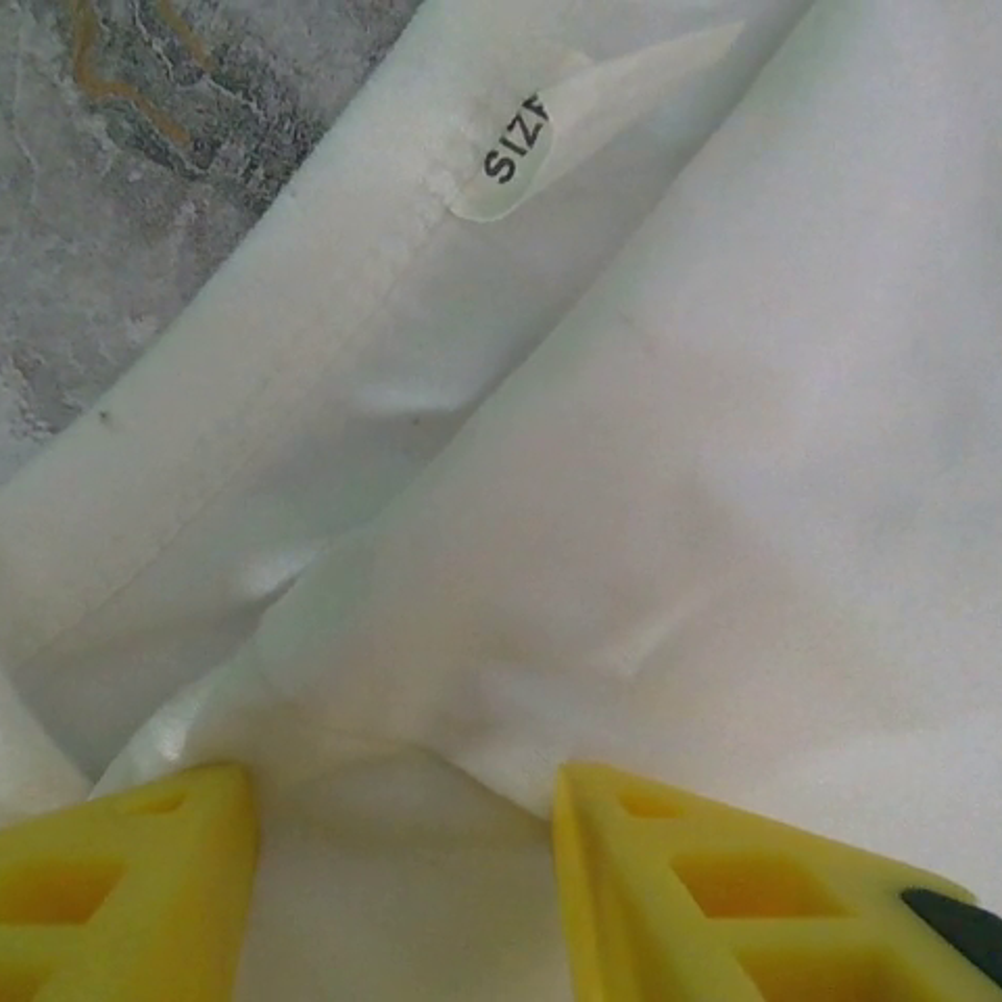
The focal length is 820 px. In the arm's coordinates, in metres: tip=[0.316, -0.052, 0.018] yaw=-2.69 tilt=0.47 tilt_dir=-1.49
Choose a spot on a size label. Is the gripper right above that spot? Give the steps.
Size label: pixel (514, 157)
Going straight down, the gripper lands at: (397, 806)
Offset right in the image ≈ 0.013 m
Offset up in the image ≈ 0.074 m
Image right, in the arm's axes = (cos(yaw), sin(yaw)) = (cos(-2.69), sin(-2.69)) = (-0.900, -0.436)
Image up, in the arm's axes = (-sin(yaw), cos(yaw)) = (0.436, -0.900)
Move = offset right × image right + offset up × image up = 0.013 × (-0.900, -0.436) + 0.074 × (0.436, -0.900) = (0.021, -0.072) m
Goal = tip + move = (0.316, -0.052) + (0.021, -0.072) = (0.337, -0.124) m
Distance to move = √(0.021² + (-0.072)²) = 0.075 m
Lined up (within 0.02 m)? 0.075 ≥ 0.02, so no
